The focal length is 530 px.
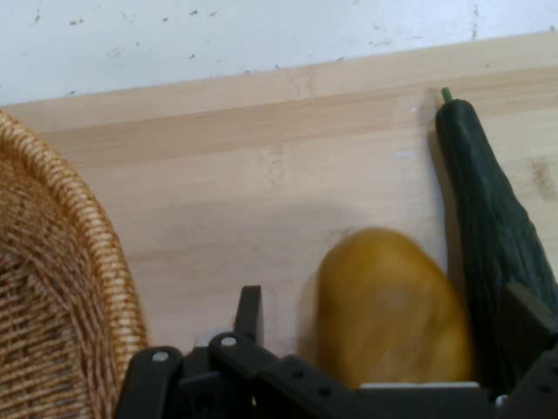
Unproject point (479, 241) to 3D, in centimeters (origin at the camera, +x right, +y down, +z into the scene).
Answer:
(8.5, 1.4, 22.5)

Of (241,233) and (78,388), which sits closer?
(78,388)

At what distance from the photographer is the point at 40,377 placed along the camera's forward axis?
0.227 metres

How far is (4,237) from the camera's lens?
24.6cm

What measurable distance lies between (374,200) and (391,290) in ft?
0.277

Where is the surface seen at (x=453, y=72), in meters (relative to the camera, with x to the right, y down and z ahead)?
(0.092, -0.072, 0.281)

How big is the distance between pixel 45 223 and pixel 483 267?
0.191 meters

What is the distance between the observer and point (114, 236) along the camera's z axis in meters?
0.177

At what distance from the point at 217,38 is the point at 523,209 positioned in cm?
19.0

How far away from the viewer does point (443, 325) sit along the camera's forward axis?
17.6cm

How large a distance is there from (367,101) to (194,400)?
0.196 meters

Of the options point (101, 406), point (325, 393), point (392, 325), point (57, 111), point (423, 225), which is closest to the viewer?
point (325, 393)

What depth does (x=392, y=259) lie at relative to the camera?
0.191m

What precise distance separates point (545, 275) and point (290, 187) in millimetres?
118

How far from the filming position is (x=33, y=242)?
24.4 cm

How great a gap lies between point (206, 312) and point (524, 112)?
7.31 inches

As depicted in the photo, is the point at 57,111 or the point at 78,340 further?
the point at 57,111

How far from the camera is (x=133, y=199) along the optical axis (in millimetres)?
261

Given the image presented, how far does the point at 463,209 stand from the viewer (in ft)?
0.779

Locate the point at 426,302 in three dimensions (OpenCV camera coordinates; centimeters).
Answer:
(5.0, 3.1, 17.8)

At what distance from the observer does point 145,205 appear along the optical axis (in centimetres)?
26.0

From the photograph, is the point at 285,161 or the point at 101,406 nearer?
the point at 101,406

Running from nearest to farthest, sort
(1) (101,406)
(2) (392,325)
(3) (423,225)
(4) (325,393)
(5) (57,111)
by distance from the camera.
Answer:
(4) (325,393) < (2) (392,325) < (1) (101,406) < (3) (423,225) < (5) (57,111)
